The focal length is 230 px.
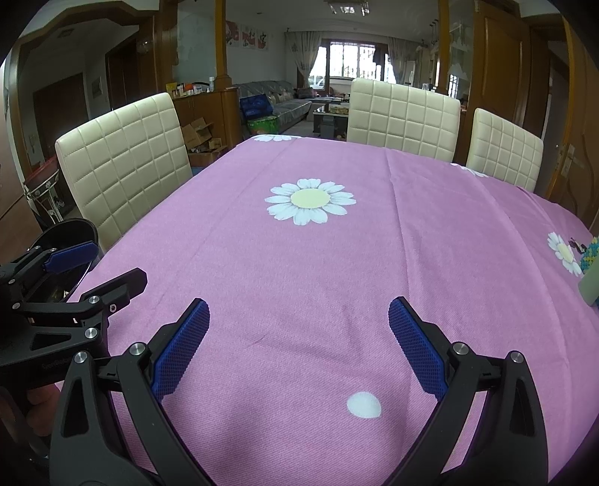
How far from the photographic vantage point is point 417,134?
0.659m

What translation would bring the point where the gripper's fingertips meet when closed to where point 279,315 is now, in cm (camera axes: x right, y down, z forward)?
(-1.9, 3.2, 7.4)

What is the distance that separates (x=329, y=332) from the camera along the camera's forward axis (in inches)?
7.44

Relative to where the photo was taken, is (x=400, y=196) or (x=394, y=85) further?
(x=394, y=85)

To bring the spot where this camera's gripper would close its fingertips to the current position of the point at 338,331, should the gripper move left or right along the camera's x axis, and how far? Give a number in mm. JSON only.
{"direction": "right", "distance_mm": 34}

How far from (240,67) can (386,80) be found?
3.486 metres

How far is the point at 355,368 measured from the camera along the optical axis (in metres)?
0.162

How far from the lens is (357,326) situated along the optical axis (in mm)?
194

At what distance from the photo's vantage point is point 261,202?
35.1 cm

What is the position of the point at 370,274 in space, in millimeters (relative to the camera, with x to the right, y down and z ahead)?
(77, 37, 240)

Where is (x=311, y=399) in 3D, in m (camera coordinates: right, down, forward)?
(0.009, 0.119, 0.144)

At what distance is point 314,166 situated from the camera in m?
0.460

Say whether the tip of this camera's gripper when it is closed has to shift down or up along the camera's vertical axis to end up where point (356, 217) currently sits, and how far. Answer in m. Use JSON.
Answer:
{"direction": "up", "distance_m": 0.070}

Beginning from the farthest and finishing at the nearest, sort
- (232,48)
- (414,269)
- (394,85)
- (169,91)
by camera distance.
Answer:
(232,48), (169,91), (394,85), (414,269)

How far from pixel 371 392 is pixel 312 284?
121 mm

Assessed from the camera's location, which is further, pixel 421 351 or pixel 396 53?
pixel 396 53

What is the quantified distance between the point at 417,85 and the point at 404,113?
4641mm

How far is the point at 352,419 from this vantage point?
0.129 m

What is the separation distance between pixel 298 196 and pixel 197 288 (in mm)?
214

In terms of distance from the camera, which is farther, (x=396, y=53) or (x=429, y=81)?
(x=396, y=53)

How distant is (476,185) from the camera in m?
0.430

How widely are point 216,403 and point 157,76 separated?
2.936m

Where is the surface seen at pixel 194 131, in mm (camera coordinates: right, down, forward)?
(-1045, -1082, 1955)

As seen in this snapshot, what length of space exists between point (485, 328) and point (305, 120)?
4562 millimetres

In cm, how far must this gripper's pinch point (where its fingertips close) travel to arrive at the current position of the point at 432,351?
7.8

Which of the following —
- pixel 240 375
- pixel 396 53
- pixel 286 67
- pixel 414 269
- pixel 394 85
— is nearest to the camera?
pixel 240 375

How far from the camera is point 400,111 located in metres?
0.640
